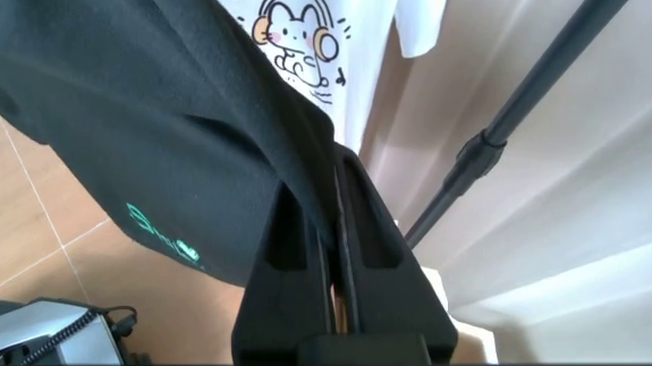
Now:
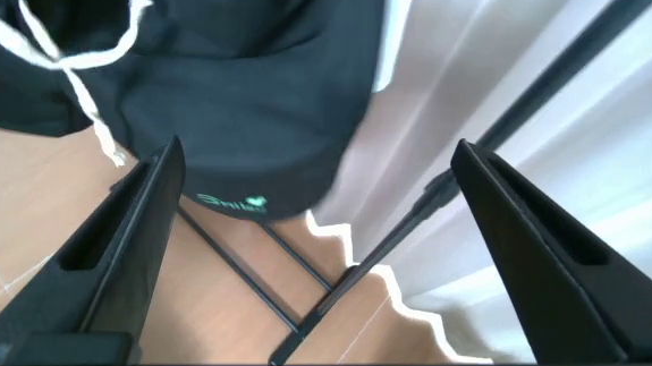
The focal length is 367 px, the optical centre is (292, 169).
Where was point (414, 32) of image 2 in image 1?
out of view
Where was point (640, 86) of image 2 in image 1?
out of view
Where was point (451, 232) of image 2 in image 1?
[509, 234]
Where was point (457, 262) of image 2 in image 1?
[514, 269]
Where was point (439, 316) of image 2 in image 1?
[491, 334]
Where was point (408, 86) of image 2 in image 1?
[462, 58]
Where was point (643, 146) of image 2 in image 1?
out of view
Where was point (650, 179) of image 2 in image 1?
out of view
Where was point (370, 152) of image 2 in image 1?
[418, 137]
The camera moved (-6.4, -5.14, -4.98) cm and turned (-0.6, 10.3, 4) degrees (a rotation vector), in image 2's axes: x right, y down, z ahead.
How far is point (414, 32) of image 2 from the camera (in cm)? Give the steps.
Same point in image 1: out of view, so can't triangulate
Depth by eye ≈ 59.1 cm
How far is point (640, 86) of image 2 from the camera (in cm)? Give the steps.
Same point in image 1: out of view, so can't triangulate
Depth by eye ≈ 44.9 cm
